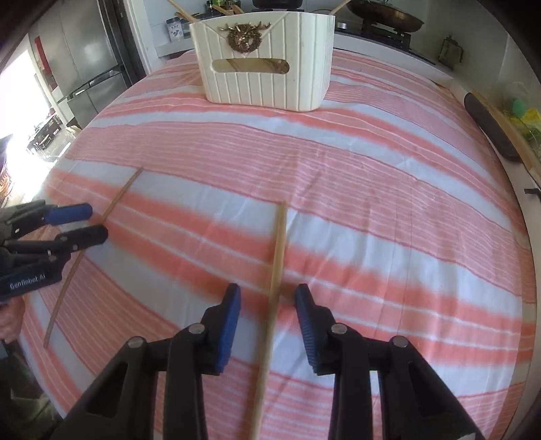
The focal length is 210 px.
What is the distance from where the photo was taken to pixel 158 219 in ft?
0.510

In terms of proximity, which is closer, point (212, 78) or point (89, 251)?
point (89, 251)

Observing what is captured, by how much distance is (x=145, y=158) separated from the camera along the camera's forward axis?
0.640 feet

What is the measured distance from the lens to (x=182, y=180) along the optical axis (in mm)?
173

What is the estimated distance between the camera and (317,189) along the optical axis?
0.160 metres

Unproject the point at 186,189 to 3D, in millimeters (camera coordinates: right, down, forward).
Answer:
(-69, -39, 168)

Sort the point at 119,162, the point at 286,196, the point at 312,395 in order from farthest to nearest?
the point at 119,162
the point at 286,196
the point at 312,395

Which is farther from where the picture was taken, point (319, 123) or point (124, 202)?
point (319, 123)

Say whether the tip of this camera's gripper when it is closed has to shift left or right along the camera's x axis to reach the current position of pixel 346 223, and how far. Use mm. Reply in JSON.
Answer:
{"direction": "right", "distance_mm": 57}

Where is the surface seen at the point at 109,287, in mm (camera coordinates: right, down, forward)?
(-129, 44, 130)

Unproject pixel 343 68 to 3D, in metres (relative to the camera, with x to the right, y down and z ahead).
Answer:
(0.153, -0.331, 0.298)

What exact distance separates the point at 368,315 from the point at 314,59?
236 millimetres

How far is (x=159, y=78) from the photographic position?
1.118ft

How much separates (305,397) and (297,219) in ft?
0.395

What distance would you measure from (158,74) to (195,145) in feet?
1.379

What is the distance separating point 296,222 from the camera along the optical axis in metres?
0.148

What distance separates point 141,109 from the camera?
263 millimetres

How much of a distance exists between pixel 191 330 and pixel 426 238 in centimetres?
17.5

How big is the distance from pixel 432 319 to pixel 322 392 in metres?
0.093

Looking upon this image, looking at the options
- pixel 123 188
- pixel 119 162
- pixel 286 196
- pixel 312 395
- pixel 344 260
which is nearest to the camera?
pixel 312 395

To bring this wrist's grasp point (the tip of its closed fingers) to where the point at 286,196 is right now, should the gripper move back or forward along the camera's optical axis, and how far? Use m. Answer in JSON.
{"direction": "forward", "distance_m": 0.028}

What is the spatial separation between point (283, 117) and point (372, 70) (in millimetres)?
326

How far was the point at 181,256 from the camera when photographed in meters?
0.139

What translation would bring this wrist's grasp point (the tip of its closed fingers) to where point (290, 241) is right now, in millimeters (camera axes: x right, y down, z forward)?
(15, -31, 12)

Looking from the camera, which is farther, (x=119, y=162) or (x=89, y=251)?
(x=119, y=162)

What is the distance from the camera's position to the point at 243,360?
10.7 centimetres

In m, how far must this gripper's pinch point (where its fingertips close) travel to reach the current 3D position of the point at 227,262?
0.033
